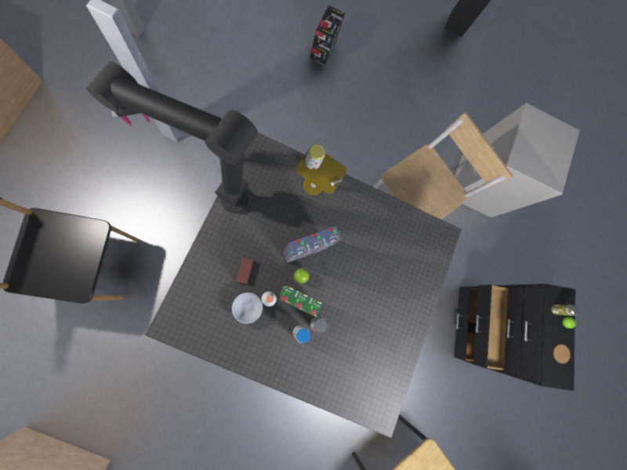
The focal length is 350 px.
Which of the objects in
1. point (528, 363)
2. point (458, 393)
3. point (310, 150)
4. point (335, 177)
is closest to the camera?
point (310, 150)

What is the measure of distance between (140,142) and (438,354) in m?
2.555

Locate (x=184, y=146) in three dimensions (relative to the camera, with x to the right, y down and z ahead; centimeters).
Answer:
(-90.2, -62.2, 245.4)

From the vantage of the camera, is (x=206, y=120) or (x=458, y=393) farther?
(x=458, y=393)

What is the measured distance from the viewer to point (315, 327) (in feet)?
4.969

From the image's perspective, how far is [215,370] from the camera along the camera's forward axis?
2.246m

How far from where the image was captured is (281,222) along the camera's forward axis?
166.4 centimetres

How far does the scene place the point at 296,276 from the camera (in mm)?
1581

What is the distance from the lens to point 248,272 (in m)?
1.576

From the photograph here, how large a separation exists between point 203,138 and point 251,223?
0.725 meters

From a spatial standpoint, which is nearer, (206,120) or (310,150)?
(206,120)

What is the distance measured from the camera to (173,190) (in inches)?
94.14

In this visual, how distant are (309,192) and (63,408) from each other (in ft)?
6.408

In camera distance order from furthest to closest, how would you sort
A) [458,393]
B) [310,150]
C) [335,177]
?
[458,393] > [335,177] > [310,150]

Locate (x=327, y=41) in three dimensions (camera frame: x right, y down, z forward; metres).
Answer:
(0.103, -1.368, 2.485)

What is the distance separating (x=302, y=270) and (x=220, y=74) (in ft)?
5.881

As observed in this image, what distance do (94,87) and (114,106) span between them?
66 millimetres

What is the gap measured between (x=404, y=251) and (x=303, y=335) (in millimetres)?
657

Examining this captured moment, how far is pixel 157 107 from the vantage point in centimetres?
96.8

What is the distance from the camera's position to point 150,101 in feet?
3.194

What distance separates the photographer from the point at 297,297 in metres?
1.402

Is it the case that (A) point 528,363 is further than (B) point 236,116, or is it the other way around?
(A) point 528,363

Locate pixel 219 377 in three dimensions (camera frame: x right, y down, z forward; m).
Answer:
(-0.599, 0.914, 2.243)
